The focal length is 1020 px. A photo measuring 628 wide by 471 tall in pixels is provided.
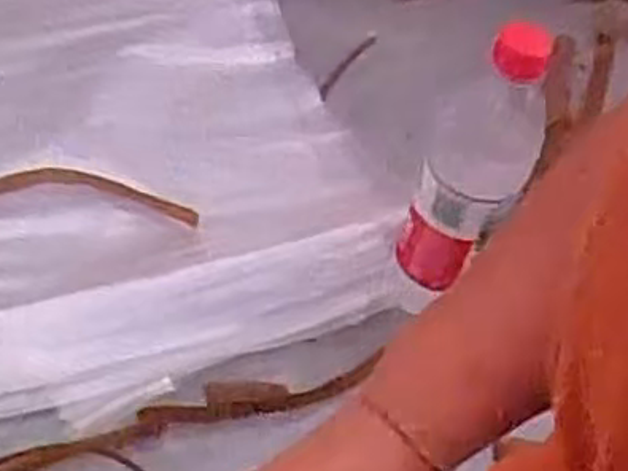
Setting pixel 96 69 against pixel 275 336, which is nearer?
pixel 275 336

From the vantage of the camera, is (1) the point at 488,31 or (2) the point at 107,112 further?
(1) the point at 488,31

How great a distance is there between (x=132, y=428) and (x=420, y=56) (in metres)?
0.549

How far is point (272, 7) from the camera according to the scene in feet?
3.060

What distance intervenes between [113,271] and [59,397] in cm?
10.9

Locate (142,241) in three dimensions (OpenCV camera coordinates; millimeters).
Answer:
(-124, 4, 731)

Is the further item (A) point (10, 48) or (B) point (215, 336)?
(A) point (10, 48)

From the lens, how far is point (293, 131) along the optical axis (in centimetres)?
84.0

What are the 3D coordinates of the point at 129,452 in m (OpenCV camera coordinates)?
(-0.112, 0.132, 0.613)

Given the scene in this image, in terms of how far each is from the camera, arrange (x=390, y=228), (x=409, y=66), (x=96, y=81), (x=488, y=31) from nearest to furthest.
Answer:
1. (x=390, y=228)
2. (x=96, y=81)
3. (x=409, y=66)
4. (x=488, y=31)

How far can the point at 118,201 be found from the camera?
75.0 centimetres

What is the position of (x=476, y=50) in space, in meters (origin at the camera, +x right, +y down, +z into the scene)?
(0.172, -0.198, 1.106)

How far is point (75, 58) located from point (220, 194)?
0.185 metres

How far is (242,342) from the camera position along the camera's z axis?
67.3 cm

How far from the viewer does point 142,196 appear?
75.8cm

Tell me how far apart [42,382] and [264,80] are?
1.174ft

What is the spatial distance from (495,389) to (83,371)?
33.4 cm

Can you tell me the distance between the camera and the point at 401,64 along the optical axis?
3.217 ft

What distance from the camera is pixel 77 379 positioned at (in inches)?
24.85

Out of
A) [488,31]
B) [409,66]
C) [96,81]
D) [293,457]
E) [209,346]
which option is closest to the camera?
[293,457]

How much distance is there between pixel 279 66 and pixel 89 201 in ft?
0.778

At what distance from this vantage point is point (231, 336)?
669mm

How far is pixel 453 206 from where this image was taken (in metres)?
0.666
